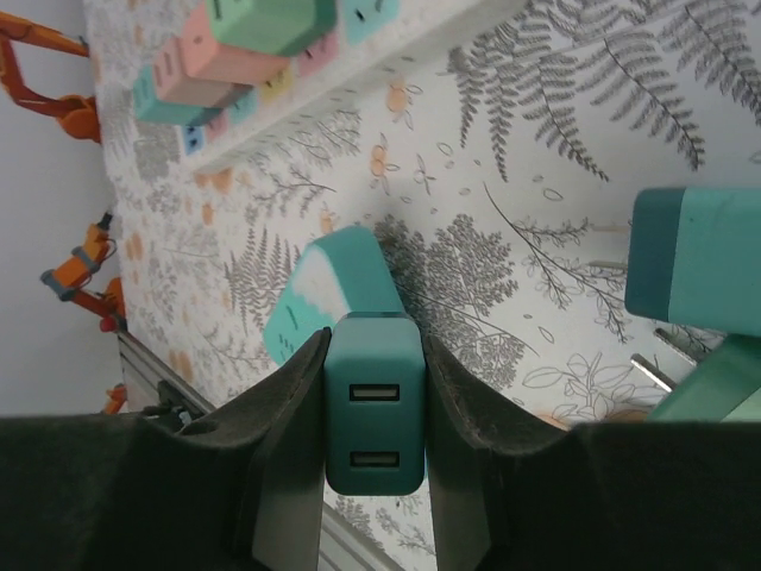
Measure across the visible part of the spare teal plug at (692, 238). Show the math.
Actual size ≈ 4.0 cm
Edges: (692, 188), (692, 326)
Size in the image = 326 − 188 = 138 px
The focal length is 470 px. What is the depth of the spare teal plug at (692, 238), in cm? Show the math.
Depth = focal length × actual size ÷ size in the image = 470 × 4.0 ÷ 138 = 13.6 cm
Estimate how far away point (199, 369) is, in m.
0.520
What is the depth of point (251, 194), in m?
0.368
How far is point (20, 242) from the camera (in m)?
0.663
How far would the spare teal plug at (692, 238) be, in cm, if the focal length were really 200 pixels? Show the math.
Depth = focal length × actual size ÷ size in the image = 200 × 4.0 ÷ 138 = 5.8 cm
